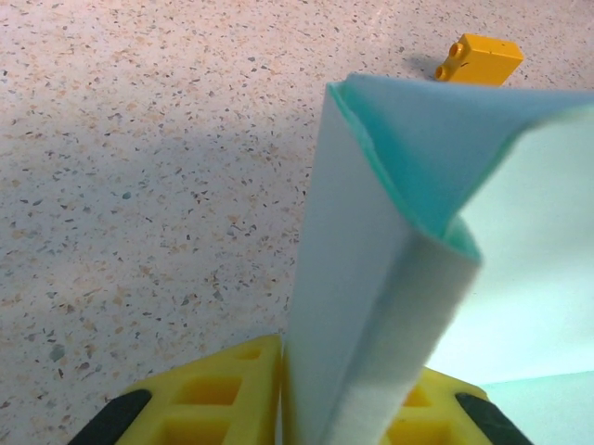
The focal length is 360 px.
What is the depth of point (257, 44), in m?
0.215
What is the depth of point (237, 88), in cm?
19.3
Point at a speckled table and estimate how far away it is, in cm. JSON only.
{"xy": [140, 139], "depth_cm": 16.4}
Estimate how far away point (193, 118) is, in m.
0.177
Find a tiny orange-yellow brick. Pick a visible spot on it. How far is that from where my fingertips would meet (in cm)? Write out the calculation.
Where the fingertips would meet: pixel (301, 354), depth: about 9.3 cm
Tiny orange-yellow brick: pixel (480, 57), depth: about 21.4 cm
Ahead = object depth - fingertip depth = 21.4 - 9.3 = 12.1 cm
Right of the fingertips: about 10.8 cm
Down from the fingertips: about -13.3 cm
Straight-line distance = sqrt(ahead^2 + right^2 + down^2) = sqrt(12.1^2 + 10.8^2 + (-13.3)^2) = 21.0 cm
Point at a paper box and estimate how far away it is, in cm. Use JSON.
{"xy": [371, 279], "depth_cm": 4.8}
